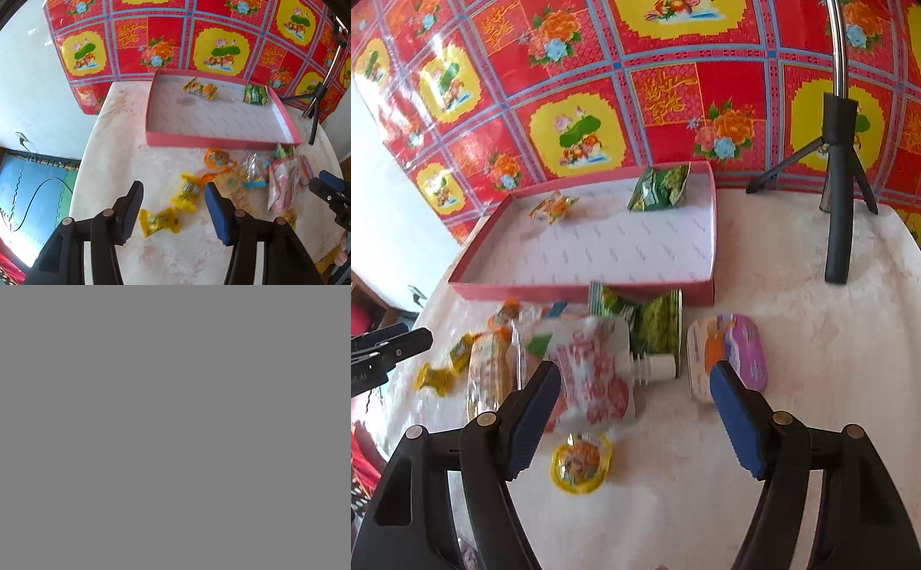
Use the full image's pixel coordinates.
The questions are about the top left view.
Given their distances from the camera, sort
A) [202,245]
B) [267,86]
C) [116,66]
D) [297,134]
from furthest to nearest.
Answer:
[267,86]
[116,66]
[297,134]
[202,245]

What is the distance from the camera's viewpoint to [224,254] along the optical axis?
0.129 m

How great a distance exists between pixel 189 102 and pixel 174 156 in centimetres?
11.7

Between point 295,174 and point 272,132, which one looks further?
point 272,132

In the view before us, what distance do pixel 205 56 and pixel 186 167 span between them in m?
0.220

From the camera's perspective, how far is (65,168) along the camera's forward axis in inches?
28.38

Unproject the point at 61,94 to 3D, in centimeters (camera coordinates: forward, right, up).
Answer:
(30.8, -32.8, 14.3)

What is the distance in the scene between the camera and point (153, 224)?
0.132 meters

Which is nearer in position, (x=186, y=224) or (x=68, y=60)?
(x=186, y=224)

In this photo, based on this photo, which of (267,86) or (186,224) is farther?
(267,86)

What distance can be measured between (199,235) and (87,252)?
0.140 meters

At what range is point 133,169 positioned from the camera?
0.602ft

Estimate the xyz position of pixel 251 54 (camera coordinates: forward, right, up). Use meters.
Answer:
(0.232, 0.158, 0.184)

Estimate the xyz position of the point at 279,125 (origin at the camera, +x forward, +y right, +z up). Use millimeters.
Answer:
(259, 229, 39)

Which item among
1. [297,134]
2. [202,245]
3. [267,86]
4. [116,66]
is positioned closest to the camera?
[202,245]

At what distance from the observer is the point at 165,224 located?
5.35 inches

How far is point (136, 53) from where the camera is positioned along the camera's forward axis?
0.806ft

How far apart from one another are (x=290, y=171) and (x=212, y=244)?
0.131 m

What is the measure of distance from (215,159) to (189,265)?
13.9 centimetres

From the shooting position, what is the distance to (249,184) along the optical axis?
16.7 centimetres

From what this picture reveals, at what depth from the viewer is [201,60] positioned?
259 mm

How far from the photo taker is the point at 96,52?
22.7cm

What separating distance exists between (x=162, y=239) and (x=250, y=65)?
0.351 metres
